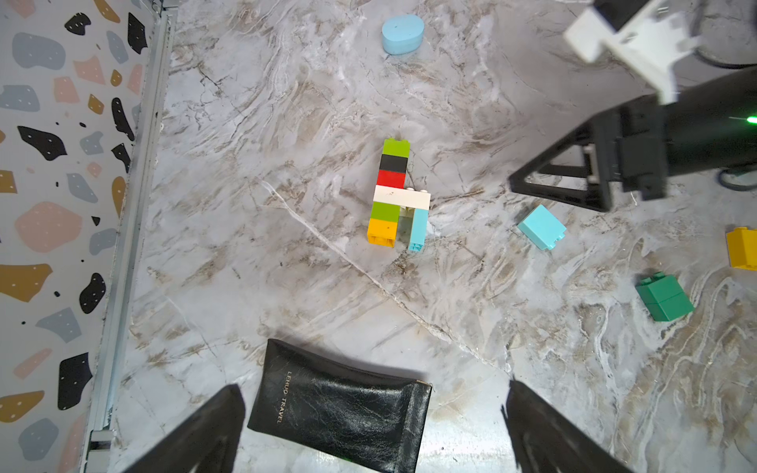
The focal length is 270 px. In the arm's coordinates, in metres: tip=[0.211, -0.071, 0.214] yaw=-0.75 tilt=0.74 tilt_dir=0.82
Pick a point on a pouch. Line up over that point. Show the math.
Pouch: pixel (339, 413)
Going straight down, the gripper lands at: (374, 348)
Offset right in the image ≈ -0.036 m
Offset up in the image ≈ -0.057 m
Image right, in the arm's axes = (cos(yaw), sin(yaw)) = (cos(-0.75), sin(-0.75)) = (0.732, -0.682)
Image up, in the arm's axes = (-sin(yaw), cos(yaw)) = (0.682, 0.732)
Move = offset right * image right + offset up * image up = -0.036 * (0.732, -0.682) + (-0.057) * (0.682, 0.732) = (-0.065, -0.017) m
Target = tip + move = (0.211, -0.071) + (-0.065, -0.017) = (0.146, -0.088) m
Distance to move = sqrt((-0.065)^2 + (-0.017)^2) = 0.067 m
Lined up before moving (within 0.02 m)? 0.067 >= 0.02, so no
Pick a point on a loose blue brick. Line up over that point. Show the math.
Loose blue brick: pixel (541, 226)
Going straight down, the gripper lands at: (374, 348)
Offset right in the image ≈ 0.197 m
Offset up in the image ≈ 0.126 m
Image right, in the arm's axes = (cos(yaw), sin(yaw)) = (cos(-0.75), sin(-0.75)) = (0.732, -0.682)
Image up, in the arm's axes = (-sin(yaw), cos(yaw)) = (0.682, 0.732)
Move = offset right * image right + offset up * image up = 0.197 * (0.732, -0.682) + 0.126 * (0.682, 0.732) = (0.230, -0.042) m
Target = tip + move = (0.211, -0.071) + (0.230, -0.042) = (0.441, -0.113) m
Distance to move = sqrt(0.230^2 + (-0.042)^2) = 0.234 m
Lined up before moving (within 0.02 m)? 0.234 >= 0.02, so no
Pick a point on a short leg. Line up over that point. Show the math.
Short leg: pixel (418, 229)
Going straight down, the gripper lands at: (374, 348)
Offset right in the image ≈ 0.051 m
Offset up in the image ≈ 0.120 m
Image right, in the arm's axes = (cos(yaw), sin(yaw)) = (cos(-0.75), sin(-0.75)) = (0.732, -0.682)
Image up, in the arm's axes = (-sin(yaw), cos(yaw)) = (0.682, 0.732)
Move = offset right * image right + offset up * image up = 0.051 * (0.732, -0.682) + 0.120 * (0.682, 0.732) = (0.119, 0.053) m
Target = tip + move = (0.211, -0.071) + (0.119, 0.053) = (0.330, -0.018) m
Distance to move = sqrt(0.119^2 + 0.053^2) = 0.130 m
Lined up before moving (within 0.02 m)? 0.130 >= 0.02, so no
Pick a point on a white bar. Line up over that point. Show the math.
White bar: pixel (401, 197)
Going straight down, the gripper lands at: (374, 348)
Offset right in the image ≈ 0.032 m
Offset up in the image ≈ 0.157 m
Image right, in the arm's axes = (cos(yaw), sin(yaw)) = (cos(-0.75), sin(-0.75)) = (0.732, -0.682)
Image up, in the arm's axes = (-sin(yaw), cos(yaw)) = (0.682, 0.732)
Move = offset right * image right + offset up * image up = 0.032 * (0.732, -0.682) + 0.157 * (0.682, 0.732) = (0.130, 0.093) m
Target = tip + move = (0.211, -0.071) + (0.130, 0.093) = (0.341, 0.022) m
Distance to move = sqrt(0.130^2 + 0.093^2) = 0.160 m
Lined up before moving (within 0.02 m)? 0.160 >= 0.02, so no
